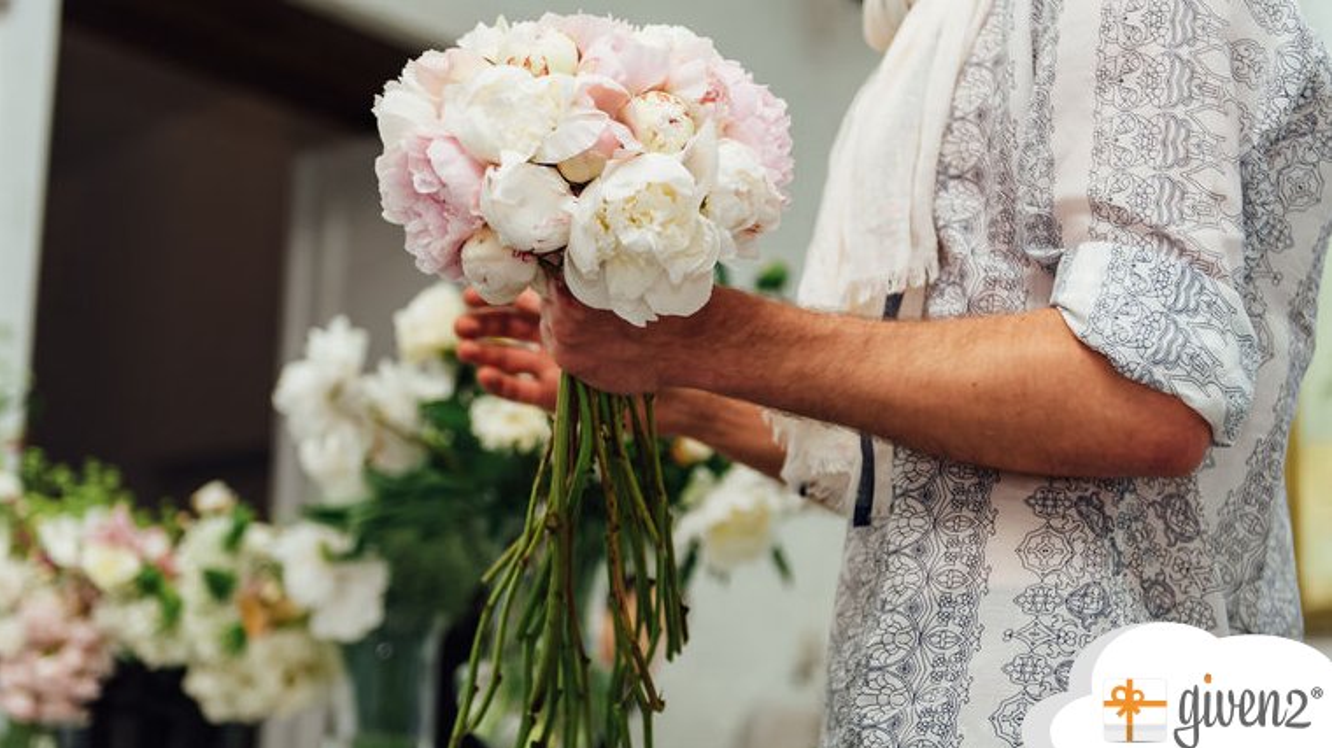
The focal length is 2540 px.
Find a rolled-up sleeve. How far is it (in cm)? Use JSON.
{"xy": [1162, 326], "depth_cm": 133.2}
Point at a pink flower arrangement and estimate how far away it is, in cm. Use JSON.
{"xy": [561, 148], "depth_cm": 128.4}
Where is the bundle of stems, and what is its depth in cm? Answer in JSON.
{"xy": [552, 592], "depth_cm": 140.9}
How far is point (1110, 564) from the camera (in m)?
1.387
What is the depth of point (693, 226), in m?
1.285
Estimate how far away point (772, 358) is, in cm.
137.1
